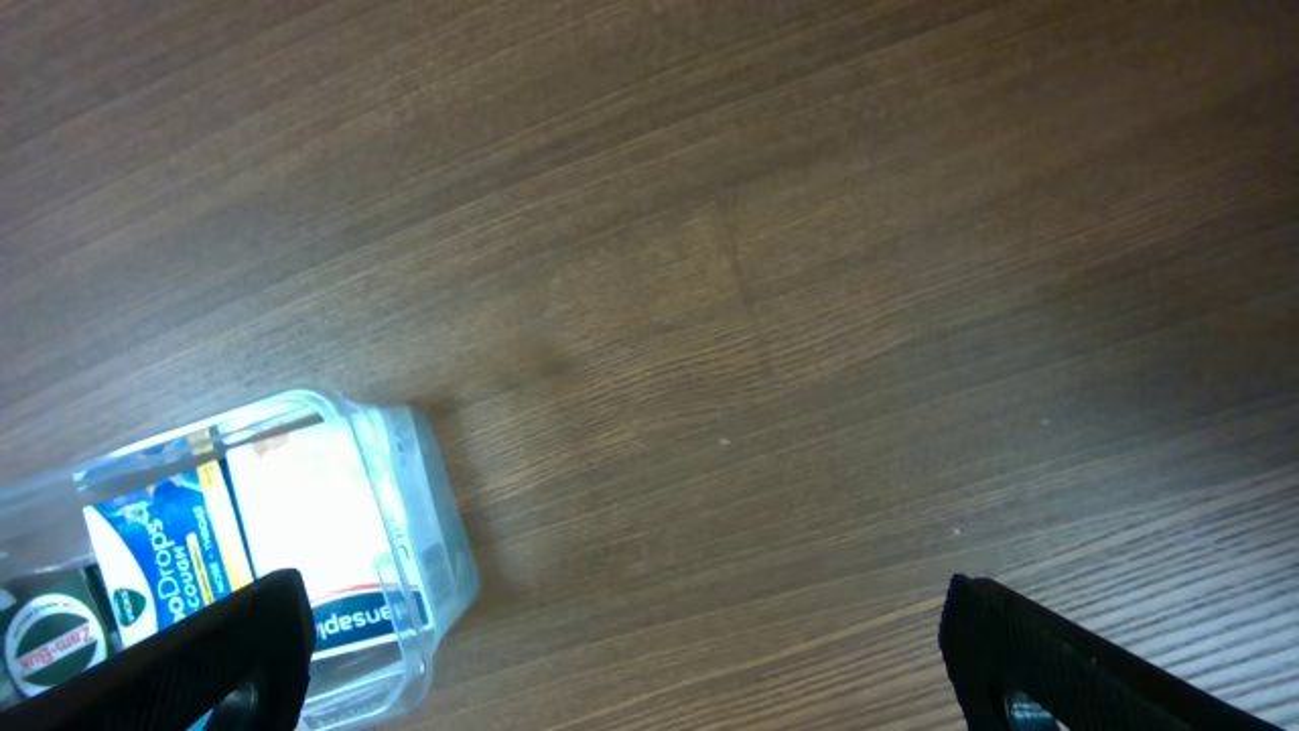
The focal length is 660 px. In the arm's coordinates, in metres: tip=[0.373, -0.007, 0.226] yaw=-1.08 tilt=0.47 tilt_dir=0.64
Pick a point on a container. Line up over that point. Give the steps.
Container: at (394, 528)
Spot straight below the gripper: (681, 448)
Offset right in the image: about -0.131 m
Offset up in the image: about -0.035 m
Image right, in the arm's axes = (cos(yaw), sin(yaw)) = (cos(-1.08), sin(-1.08)) = (0.471, -0.882)
Image up, in the arm's axes = (-sin(yaw), cos(yaw)) = (0.882, 0.471)
Move = offset right * image right + offset up * image up = -0.131 * (0.471, -0.882) + (-0.035) * (0.882, 0.471) = (-0.093, 0.099) m
New position = tip + move = (0.373, -0.007) + (-0.093, 0.099) = (0.280, 0.092) m
Length of the move = sqrt((-0.093)^2 + 0.099^2) = 0.136 m
Lined up before the move (within 0.02 m)? 0.136 >= 0.02, so no
